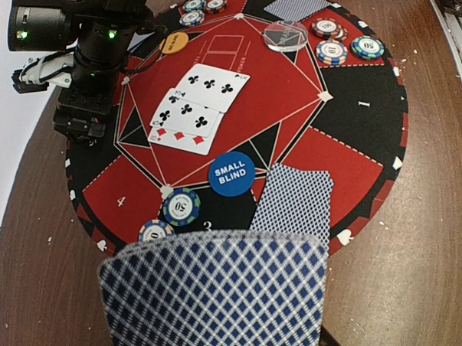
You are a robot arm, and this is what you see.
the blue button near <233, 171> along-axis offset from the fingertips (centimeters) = 18
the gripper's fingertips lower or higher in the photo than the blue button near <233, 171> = lower
